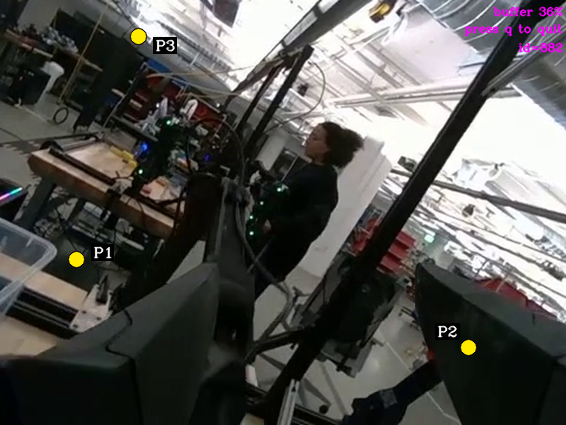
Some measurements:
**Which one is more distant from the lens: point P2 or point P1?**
I'd go with point P1.

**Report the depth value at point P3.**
Close to 5.09m.

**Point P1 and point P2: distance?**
roughly 2.63m

